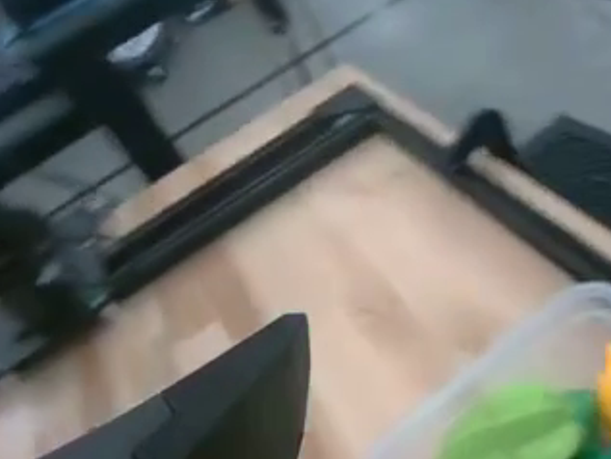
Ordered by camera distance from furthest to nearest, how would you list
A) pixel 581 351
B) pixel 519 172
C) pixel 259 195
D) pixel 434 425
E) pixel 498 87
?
pixel 498 87
pixel 259 195
pixel 519 172
pixel 581 351
pixel 434 425

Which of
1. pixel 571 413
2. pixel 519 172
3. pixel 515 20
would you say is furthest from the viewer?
pixel 515 20

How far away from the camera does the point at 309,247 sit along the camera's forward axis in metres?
0.558

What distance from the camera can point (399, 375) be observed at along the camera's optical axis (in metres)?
0.416

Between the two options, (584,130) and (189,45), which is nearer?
(584,130)

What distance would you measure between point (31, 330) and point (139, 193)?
21.4 cm

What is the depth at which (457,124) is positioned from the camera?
209.6 cm

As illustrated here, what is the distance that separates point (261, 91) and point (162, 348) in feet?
8.118

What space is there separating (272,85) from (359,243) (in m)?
2.491

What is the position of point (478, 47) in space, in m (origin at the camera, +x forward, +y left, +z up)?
(2.431, -0.695, 0.730)

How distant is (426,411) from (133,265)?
1.316ft

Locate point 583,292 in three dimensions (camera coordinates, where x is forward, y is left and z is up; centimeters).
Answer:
(31.0, -14.5, -3.3)

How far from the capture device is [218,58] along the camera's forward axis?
3406 millimetres

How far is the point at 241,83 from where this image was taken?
3.041 m

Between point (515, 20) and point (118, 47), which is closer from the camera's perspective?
point (118, 47)

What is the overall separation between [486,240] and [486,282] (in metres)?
0.042

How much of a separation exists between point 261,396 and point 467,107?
86.81 inches

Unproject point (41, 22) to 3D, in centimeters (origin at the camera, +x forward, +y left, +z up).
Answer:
(96.6, 37.2, 29.7)

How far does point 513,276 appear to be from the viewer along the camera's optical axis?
42.8cm

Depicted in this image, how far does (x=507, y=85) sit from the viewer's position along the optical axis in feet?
7.017

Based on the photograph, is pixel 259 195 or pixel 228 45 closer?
pixel 259 195

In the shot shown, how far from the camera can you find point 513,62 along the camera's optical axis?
223.5 centimetres

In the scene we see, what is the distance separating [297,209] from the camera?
609mm
